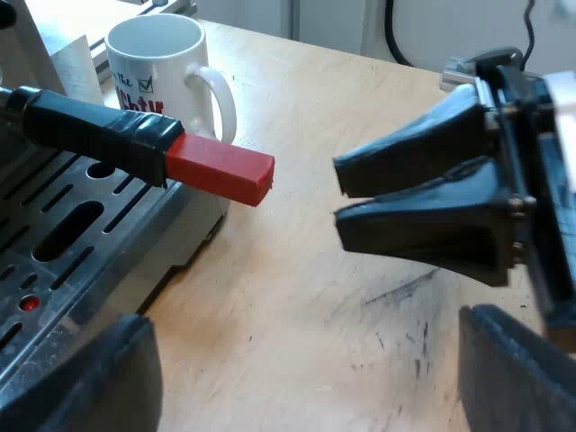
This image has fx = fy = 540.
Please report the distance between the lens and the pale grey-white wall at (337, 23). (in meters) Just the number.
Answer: 1.321
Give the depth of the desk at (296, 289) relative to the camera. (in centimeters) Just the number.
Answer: 38.7
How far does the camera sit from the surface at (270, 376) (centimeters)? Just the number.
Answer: 33.8
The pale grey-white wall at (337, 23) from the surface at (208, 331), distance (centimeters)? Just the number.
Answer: 112.5
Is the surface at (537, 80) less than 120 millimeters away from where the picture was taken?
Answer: no
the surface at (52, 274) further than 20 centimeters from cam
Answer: yes
